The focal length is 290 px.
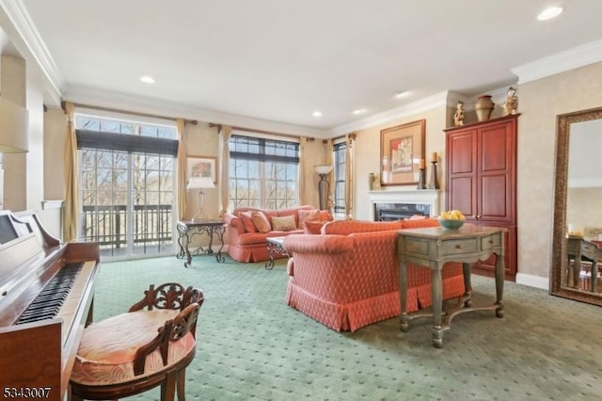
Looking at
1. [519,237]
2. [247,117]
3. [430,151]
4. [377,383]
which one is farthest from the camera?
[247,117]

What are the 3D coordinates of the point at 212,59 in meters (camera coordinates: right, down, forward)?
(-1.12, -1.77, 3.69)

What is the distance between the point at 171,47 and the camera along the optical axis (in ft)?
11.1

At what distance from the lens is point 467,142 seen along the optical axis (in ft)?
14.9

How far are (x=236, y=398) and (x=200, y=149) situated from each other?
505 centimetres

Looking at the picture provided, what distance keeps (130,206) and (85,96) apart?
195 cm

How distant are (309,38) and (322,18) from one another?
35 centimetres

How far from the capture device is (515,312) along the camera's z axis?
2.93 meters

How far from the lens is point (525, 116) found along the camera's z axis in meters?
3.89

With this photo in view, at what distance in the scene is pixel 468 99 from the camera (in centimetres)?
503

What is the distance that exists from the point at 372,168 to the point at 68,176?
5.49 metres

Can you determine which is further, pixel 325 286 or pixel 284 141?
pixel 284 141

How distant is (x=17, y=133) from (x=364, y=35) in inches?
119

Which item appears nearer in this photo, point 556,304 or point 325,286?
point 325,286

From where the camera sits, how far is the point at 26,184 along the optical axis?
297 cm

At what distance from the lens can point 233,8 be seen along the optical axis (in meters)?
2.68

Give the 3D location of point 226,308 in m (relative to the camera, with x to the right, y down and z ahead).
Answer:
(-0.77, 1.10, 3.00)

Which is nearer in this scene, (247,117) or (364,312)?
(364,312)

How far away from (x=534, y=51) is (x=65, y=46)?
5477mm

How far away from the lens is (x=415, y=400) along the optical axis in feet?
5.34

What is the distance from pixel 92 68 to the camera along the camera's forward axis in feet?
13.0

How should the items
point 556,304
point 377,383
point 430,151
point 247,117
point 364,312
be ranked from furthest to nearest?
1. point 247,117
2. point 430,151
3. point 556,304
4. point 364,312
5. point 377,383

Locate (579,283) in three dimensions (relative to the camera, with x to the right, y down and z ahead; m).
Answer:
(3.18, 0.95, 3.33)
